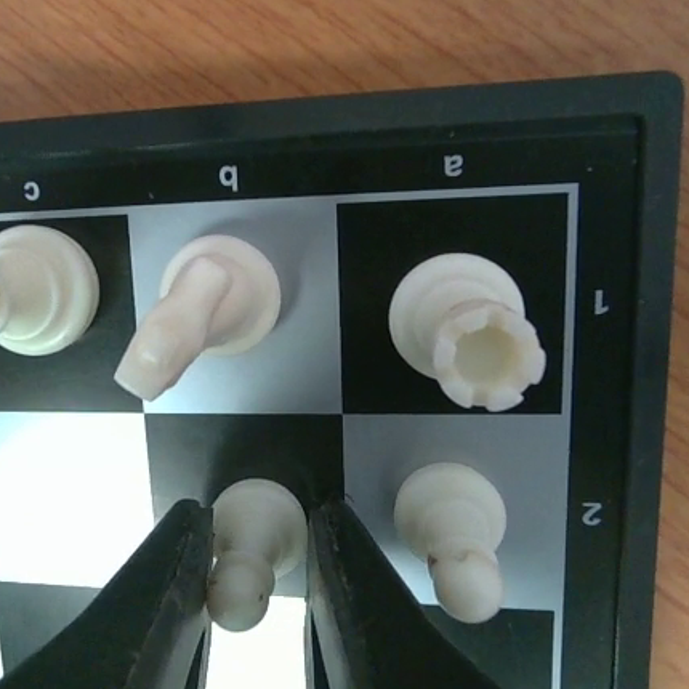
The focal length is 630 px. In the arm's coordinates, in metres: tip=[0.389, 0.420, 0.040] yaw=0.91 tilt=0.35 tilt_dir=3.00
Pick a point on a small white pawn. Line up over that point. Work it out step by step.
Small white pawn: at (447, 510)
Going straight down, the gripper lands at: (265, 535)
Error right in the image: about 0.027 m
Error up in the image: about 0.008 m
Image right, in the arm's axes = (cos(yaw), sin(yaw)) = (cos(0.91), sin(0.91)) = (0.614, 0.790)
Image up, in the arm's axes = (-sin(yaw), cos(yaw)) = (-0.790, 0.614)
Move = error right * image right + error up * image up = 0.027 * (0.614, 0.790) + 0.008 * (-0.790, 0.614) = (0.010, 0.026) m
Goal = tip + move = (0.389, 0.420) + (0.010, 0.026) = (0.399, 0.446) m
Distance to move = sqrt(0.010^2 + 0.026^2) = 0.028 m
Already lined up (within 0.02 m)? 0.028 >= 0.02, so no
